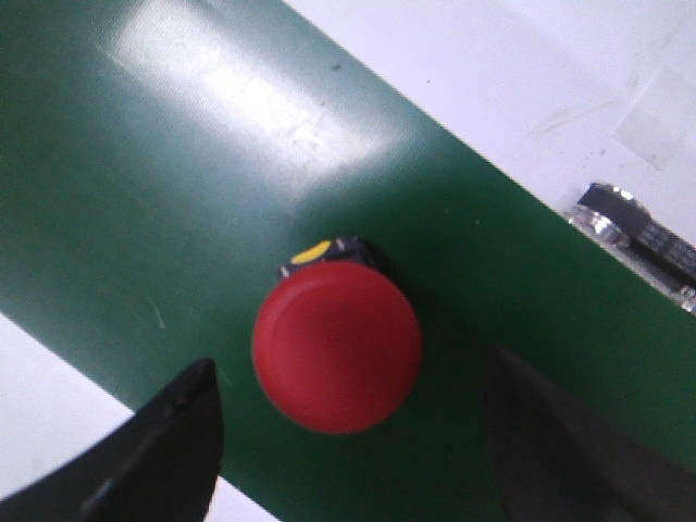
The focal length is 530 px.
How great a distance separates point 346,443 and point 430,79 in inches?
6.59

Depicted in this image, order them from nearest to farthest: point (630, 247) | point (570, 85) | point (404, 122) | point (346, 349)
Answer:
point (346, 349), point (404, 122), point (630, 247), point (570, 85)

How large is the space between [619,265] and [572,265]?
16 mm

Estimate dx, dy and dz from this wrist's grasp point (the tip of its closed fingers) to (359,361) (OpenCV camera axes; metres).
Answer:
(0.001, -0.003, 0.019)

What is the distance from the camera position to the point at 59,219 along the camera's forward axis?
0.195 m

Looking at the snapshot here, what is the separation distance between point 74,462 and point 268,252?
123 millimetres

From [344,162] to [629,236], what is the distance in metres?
0.120

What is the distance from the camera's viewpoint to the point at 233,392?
7.80 inches

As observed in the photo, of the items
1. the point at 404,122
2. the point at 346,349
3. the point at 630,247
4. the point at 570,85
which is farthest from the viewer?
the point at 570,85

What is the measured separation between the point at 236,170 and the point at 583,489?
153 millimetres

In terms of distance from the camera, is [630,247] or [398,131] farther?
[630,247]

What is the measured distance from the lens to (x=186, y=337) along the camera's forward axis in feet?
0.646

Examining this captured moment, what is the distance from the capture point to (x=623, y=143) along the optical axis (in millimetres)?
257

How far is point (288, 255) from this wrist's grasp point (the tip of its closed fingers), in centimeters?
8.6

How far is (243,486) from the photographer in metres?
0.200

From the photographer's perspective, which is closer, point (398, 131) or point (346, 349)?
point (346, 349)

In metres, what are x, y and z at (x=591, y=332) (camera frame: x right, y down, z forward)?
(0.089, 0.030, 0.194)

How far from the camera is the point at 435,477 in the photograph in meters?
0.199

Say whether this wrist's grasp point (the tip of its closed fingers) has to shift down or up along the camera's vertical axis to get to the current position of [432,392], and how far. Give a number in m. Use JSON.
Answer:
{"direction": "down", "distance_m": 0.021}

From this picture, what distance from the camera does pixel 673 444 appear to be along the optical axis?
7.72 inches

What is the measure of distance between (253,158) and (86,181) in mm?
61

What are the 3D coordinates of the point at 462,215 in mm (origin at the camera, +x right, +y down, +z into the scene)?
(42, -12, 192)

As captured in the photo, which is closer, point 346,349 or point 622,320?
point 346,349

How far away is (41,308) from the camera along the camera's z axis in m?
0.197

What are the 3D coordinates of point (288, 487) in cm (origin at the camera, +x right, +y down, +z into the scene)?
(-2.1, 8.9, 20.0)

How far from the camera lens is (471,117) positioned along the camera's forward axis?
25.6cm

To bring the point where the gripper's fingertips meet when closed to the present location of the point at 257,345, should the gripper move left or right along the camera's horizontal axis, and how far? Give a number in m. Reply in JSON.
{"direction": "left", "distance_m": 0.026}
